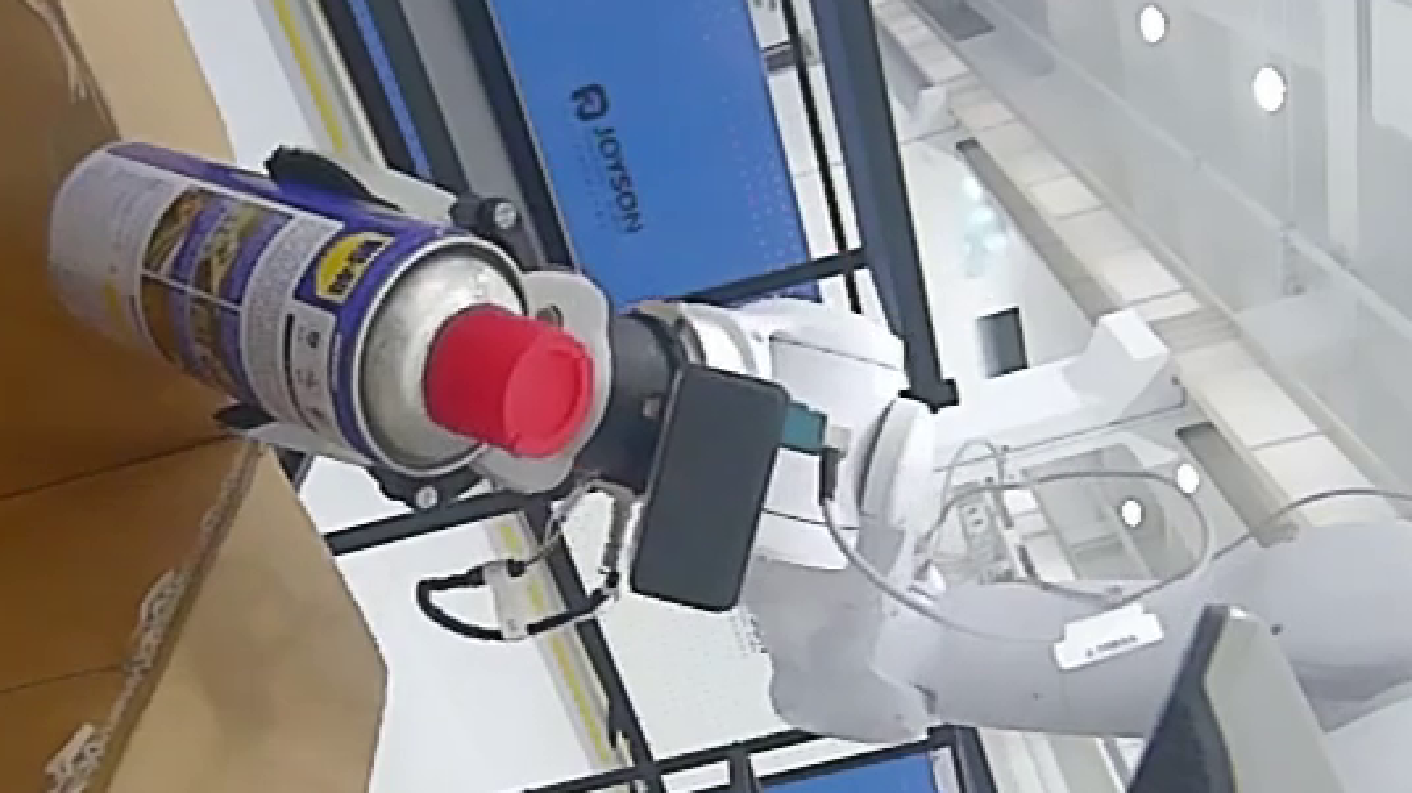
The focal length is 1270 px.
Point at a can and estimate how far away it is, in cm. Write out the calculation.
Location: (301, 301)
Edge pixels: (240, 400), (310, 187)
Apparent size = √((310 - 240)² + (400 - 187)²) = 224 px
Actual size ≈ 6.2 cm
Distance from the camera = focal length · actual size / apparent size = 1270 · 6.2 / 224 = 35.2 cm
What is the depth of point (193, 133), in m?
0.52
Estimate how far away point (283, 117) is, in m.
2.97
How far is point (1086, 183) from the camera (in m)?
6.44
